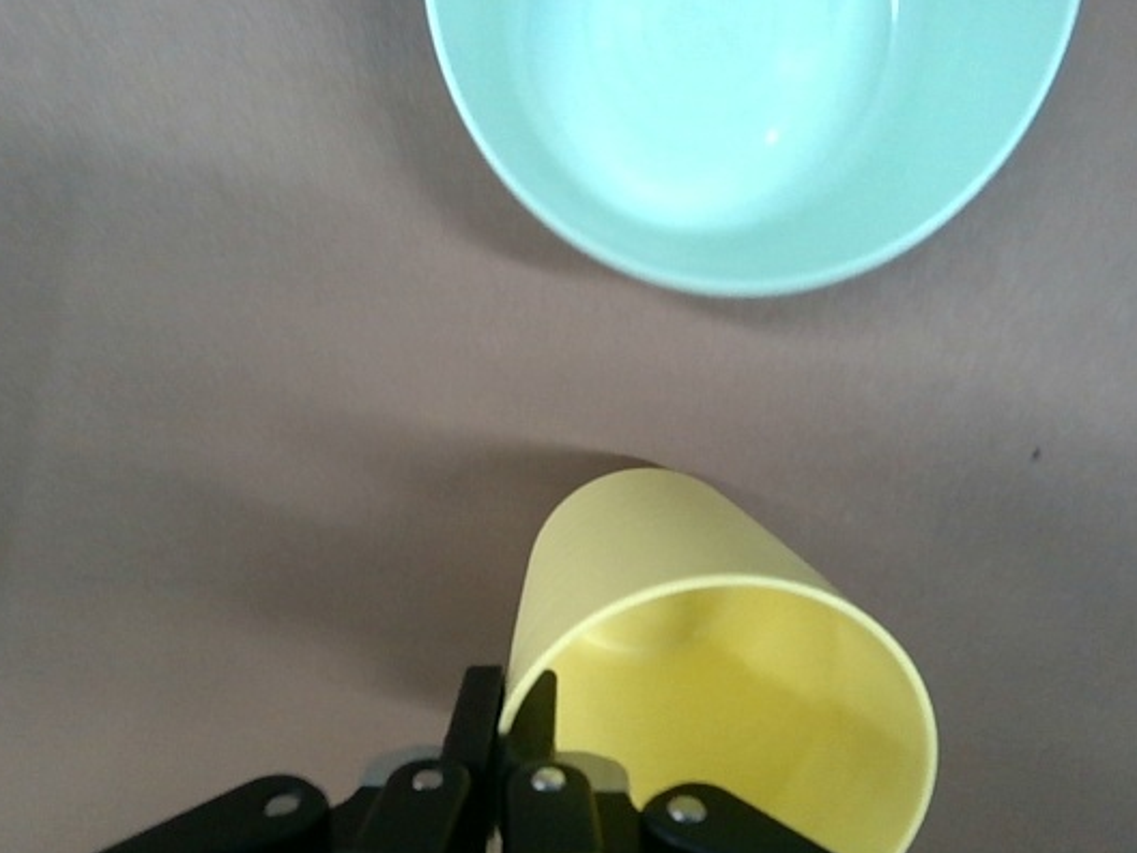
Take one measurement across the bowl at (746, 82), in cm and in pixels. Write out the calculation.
Physical size: about 10.8 cm
Edges: (454, 104), (1041, 104)
Size in the image = 1041 - 454 = 587 px
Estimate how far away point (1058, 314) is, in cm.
20.8
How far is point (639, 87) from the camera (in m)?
0.193
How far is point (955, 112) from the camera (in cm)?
17.0
